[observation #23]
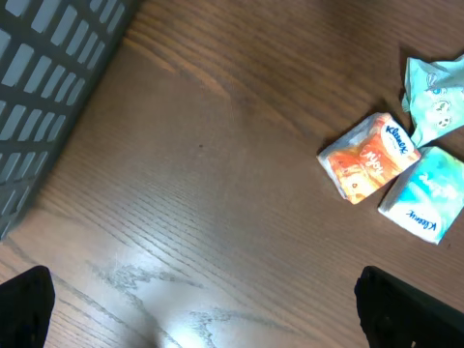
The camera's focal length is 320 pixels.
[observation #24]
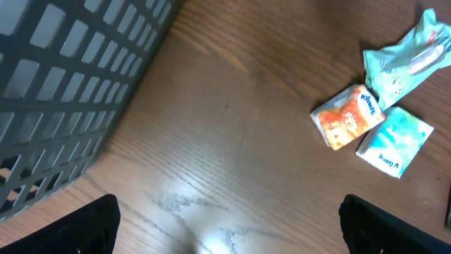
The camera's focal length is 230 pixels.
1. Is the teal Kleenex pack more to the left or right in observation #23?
right
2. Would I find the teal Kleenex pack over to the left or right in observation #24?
right
